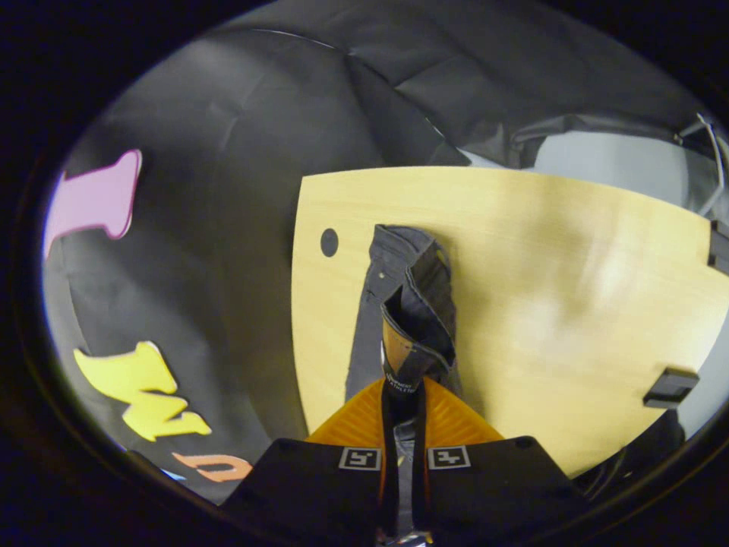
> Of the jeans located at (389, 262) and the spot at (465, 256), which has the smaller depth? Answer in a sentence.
Of the jeans located at (389, 262) and the spot at (465, 256), the one in front from the camera's view is the spot at (465, 256).
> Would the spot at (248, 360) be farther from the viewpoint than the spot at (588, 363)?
yes
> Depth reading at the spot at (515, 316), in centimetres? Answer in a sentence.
The spot at (515, 316) is at a depth of 23.2 centimeters.
